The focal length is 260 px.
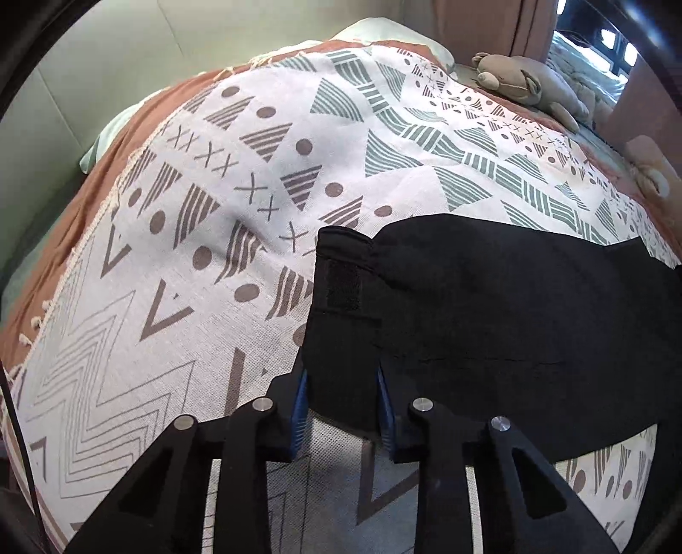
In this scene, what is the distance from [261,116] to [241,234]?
0.327ft

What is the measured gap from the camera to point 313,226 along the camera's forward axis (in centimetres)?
17.7

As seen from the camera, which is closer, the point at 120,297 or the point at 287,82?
the point at 120,297

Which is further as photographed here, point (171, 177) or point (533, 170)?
point (533, 170)

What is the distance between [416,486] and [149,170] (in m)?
0.26

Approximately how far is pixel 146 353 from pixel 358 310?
0.409ft

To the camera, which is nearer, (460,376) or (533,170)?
(460,376)

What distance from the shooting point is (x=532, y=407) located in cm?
10.2

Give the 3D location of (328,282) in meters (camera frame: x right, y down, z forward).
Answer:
(-0.006, -0.004, 0.150)

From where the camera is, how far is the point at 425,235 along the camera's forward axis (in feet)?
0.55

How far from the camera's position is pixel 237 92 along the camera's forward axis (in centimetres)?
16.4

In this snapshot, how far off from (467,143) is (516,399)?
0.30 meters

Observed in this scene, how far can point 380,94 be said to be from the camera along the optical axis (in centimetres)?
26.0

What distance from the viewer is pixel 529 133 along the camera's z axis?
307 mm

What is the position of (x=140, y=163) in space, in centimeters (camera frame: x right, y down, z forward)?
(-16.0, -10.2, 15.1)

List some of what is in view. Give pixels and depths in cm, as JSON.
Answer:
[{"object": "patterned blanket", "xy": [192, 222], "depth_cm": 14.8}, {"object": "jacket", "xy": [490, 307], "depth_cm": 13.7}]

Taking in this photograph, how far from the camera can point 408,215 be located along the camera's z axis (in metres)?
0.19

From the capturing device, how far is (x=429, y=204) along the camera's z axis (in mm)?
197
